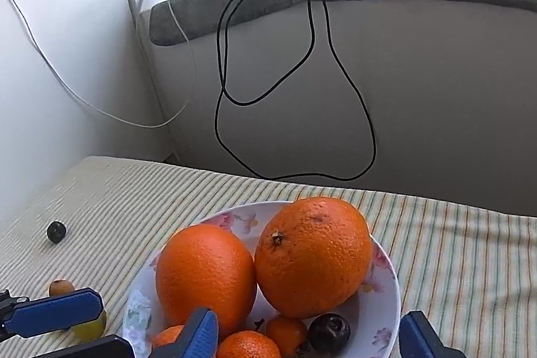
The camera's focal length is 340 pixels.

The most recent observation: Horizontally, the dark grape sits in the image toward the left.
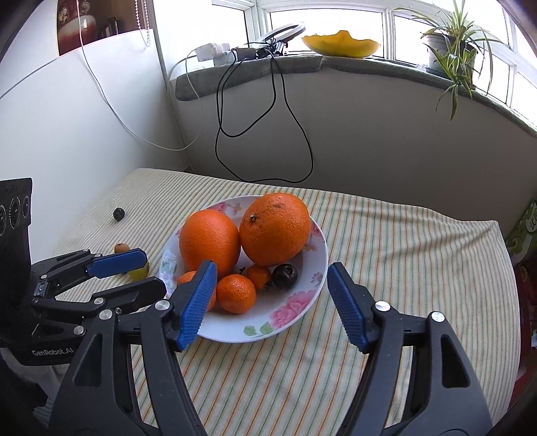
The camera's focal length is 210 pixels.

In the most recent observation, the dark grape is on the left.
